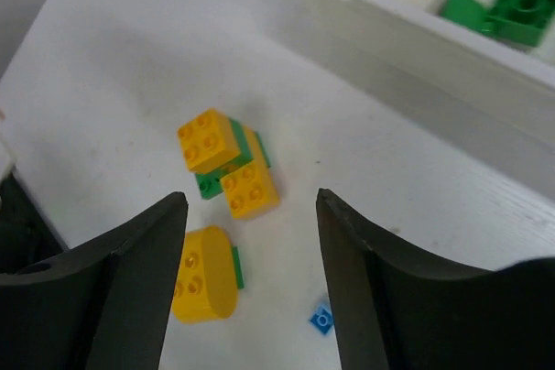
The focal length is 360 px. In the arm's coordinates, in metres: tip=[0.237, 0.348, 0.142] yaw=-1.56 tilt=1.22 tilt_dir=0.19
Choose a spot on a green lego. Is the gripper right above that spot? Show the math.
Green lego: pixel (519, 17)
Spot straight below the gripper: (334, 225)
Gap right in the image ~ 0.124 m
Gap up in the image ~ 0.105 m
Image right, in the arm's axes = (cos(yaw), sin(yaw)) = (cos(-1.56), sin(-1.56)) = (0.011, -1.000)
Image up, in the arm's axes = (-sin(yaw), cos(yaw)) = (1.000, 0.011)
Move = gap right * image right + gap up * image up = 0.124 * (0.011, -1.000) + 0.105 * (1.000, 0.011) = (0.106, -0.123) m
Target = tip + move = (0.237, 0.348) + (0.106, -0.123) = (0.343, 0.225) m
Length of the move = sqrt(0.106**2 + (-0.123)**2) = 0.162 m
Lined up (within 0.02 m)? 0.162 >= 0.02, so no
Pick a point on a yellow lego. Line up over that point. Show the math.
Yellow lego: pixel (205, 289)
Spot straight below the gripper: (334, 225)
Gap right in the image ~ -0.075 m
Gap up in the image ~ -0.040 m
Image right, in the arm's axes = (cos(yaw), sin(yaw)) = (cos(-1.56), sin(-1.56)) = (0.011, -1.000)
Image up, in the arm's axes = (-sin(yaw), cos(yaw)) = (1.000, 0.011)
Move = gap right * image right + gap up * image up = -0.075 * (0.011, -1.000) + (-0.040) * (1.000, 0.011) = (-0.041, 0.075) m
Target = tip + move = (0.237, 0.348) + (-0.041, 0.075) = (0.196, 0.423) m
Length of the move = sqrt((-0.041)**2 + 0.075**2) = 0.085 m
Lined up to begin with (within 0.02 m)? 0.085 >= 0.02, so no
